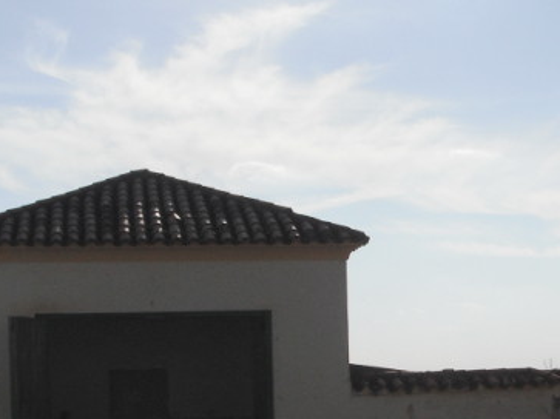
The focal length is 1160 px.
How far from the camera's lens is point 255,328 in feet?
47.7

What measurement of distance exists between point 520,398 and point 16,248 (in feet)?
20.0

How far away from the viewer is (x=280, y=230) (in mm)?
13872

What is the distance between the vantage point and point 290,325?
44.4 feet

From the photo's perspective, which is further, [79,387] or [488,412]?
[79,387]

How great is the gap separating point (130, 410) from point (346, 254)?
5.62m

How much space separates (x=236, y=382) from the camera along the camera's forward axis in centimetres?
1800

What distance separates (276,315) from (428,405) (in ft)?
6.81

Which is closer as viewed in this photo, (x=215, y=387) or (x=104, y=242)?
(x=104, y=242)

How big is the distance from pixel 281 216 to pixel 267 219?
27 cm

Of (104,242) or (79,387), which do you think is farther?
(79,387)

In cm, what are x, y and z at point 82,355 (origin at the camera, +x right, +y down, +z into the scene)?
(-301, 224, 1790)

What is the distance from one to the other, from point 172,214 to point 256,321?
1.71 metres

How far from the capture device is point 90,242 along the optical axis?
13.3 m

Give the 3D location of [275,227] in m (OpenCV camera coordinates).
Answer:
(-0.05, 0.22, 14.00)

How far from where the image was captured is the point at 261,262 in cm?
1368

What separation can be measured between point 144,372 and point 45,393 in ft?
15.8

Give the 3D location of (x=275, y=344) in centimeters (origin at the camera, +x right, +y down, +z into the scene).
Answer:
(-5, 157, 1345)

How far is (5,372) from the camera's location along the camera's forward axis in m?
13.0

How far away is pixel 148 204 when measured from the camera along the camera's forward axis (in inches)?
586

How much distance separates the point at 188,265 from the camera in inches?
536
